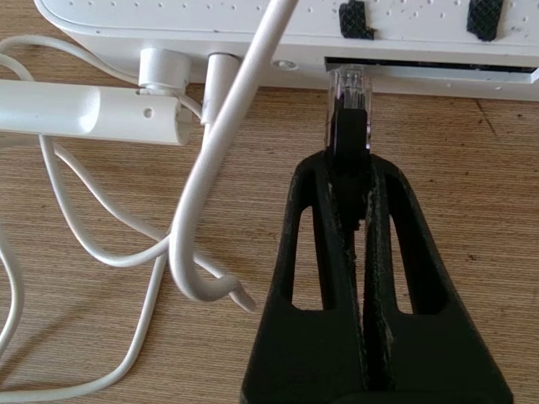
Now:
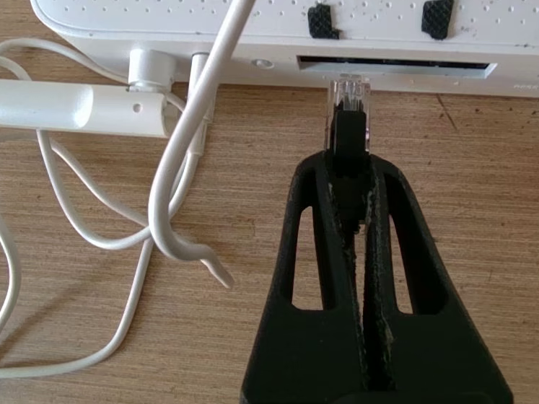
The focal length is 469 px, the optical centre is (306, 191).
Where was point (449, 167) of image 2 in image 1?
[489, 179]
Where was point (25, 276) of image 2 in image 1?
[29, 292]
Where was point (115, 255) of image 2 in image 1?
[125, 270]
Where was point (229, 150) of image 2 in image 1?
[249, 158]
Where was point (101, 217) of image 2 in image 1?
[110, 229]
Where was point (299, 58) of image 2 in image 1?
[326, 60]
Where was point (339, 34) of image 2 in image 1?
[374, 33]
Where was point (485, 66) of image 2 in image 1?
[532, 69]
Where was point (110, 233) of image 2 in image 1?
[119, 246]
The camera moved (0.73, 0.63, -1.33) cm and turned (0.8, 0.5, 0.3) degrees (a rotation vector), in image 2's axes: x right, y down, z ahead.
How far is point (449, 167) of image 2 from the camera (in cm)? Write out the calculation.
Match in image 1: (489, 179)
Lens distortion: small
Corrected for the turn = (489, 179) rotated by (-0.8, -0.5, -0.3) degrees = (484, 185)
Shift in x = 484 - 449 = 35 px
Pixels from centre = 484 - 306 = 178 px
Depth = (focal length × move right - pixels from centre × move ahead) / shift = (469 × 0.73 - 178 × (-1.33)) / 35 = (342.37 - (-236.74)) / 35 = 579.11 / 35 = 16.5 cm
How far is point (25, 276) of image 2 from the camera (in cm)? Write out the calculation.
Match in image 1: (29, 292)
Lens distortion: small
Corrected for the turn = (29, 292) rotated by (-0.8, -0.5, -0.3) degrees = (23, 301)
Shift in y = 301 - 276 = 25 px
Pixels from centre = 301 - 191 = 110 px
Depth = (focal length × move down - pixels from centre × move ahead) / shift = (469 × 0.63 - 110 × (-1.33)) / 25 = (295.47 - (-146.3)) / 25 = 441.77 / 25 = 17.7 cm
